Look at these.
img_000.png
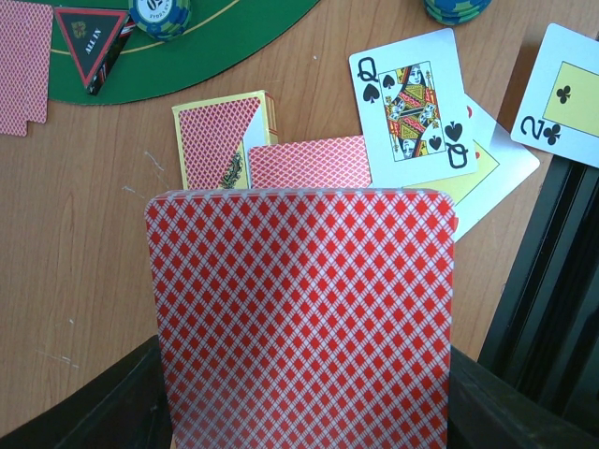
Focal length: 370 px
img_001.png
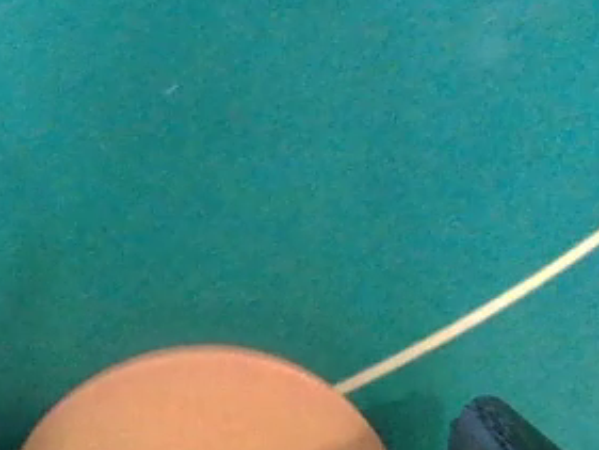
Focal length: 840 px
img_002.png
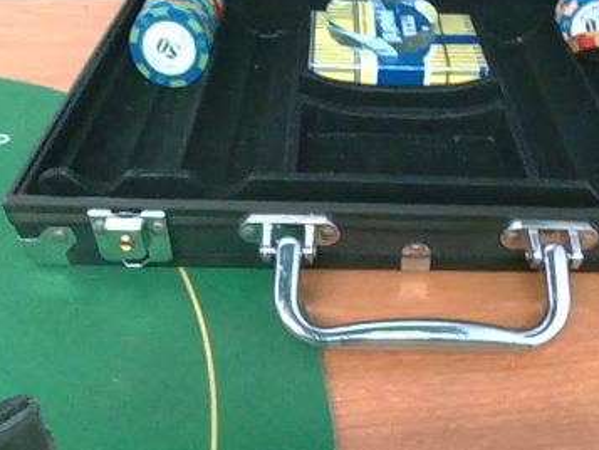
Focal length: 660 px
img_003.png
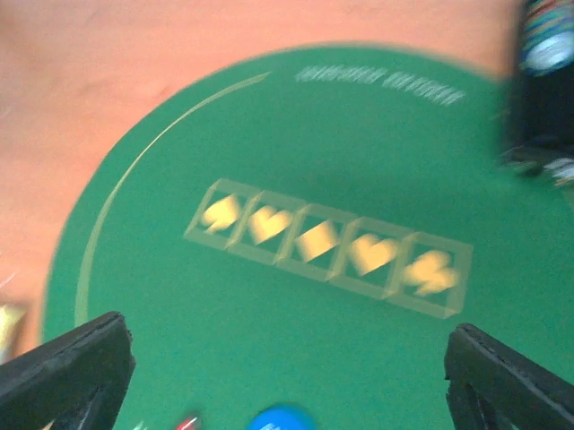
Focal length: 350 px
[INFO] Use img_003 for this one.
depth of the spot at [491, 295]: 256 millimetres
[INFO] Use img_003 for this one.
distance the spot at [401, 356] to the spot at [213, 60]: 375 millimetres
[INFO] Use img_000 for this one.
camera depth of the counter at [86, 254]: 298 millimetres
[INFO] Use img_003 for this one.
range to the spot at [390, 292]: 266 millimetres
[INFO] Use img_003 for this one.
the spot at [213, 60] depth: 420 millimetres
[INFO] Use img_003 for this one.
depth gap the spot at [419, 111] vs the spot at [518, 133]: 65 millimetres
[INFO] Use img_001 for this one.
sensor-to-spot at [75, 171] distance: 91 millimetres
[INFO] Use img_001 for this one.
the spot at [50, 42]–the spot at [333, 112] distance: 32 millimetres
